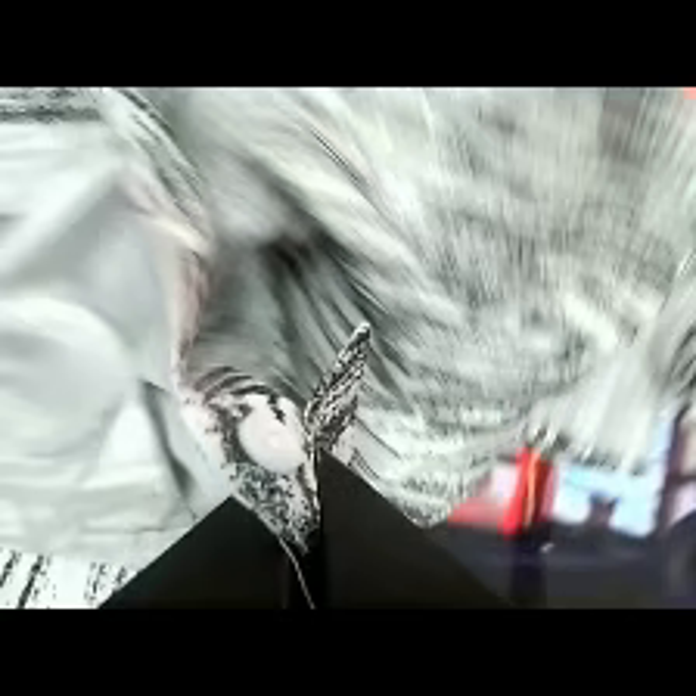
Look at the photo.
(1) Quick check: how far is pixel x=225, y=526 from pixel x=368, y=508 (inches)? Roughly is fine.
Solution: That's roughly 1 in.
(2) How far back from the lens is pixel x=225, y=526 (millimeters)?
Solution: Roughly 112 mm.
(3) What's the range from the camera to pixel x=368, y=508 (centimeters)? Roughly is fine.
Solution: Close to 12 cm.
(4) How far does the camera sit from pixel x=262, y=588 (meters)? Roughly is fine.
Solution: It's about 0.11 m away.
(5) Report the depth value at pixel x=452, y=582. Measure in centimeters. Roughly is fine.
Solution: Looks like 10 cm.
